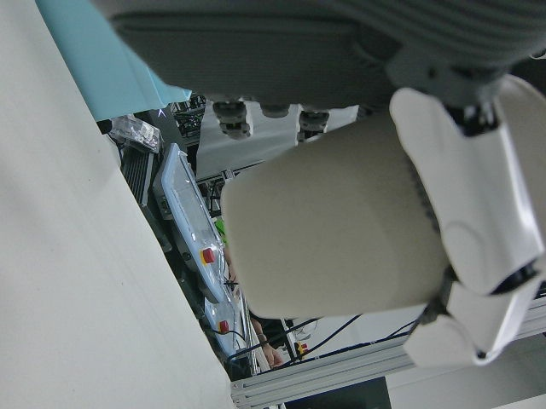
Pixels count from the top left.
**Camera-to-point <90, 372> range, in m?**
0.347 meters.

**Where along the depth axis is point <362, 270>, counting from the camera, in m?**
0.107 meters.

**Next, the distance between point <253, 17> and point <286, 371>. Answer in m.**
0.769 meters.

**As seen in the photo, which lies farther from the camera: point <267, 296> or point <253, 17>?**
Point <267, 296>.

**I'm checking: point <363, 275> further than 0.2 meters from the camera?**
No.

